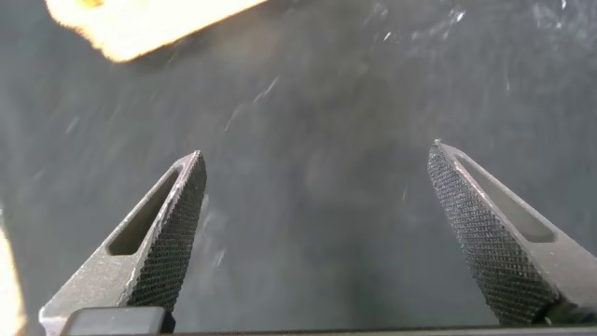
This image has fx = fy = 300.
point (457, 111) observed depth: 29.5 cm
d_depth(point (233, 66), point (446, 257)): 4.9 cm
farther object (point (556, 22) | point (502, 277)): Point (556, 22)
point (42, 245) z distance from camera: 31.2 cm
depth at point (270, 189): 29.9 cm
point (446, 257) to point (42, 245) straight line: 40.5 cm
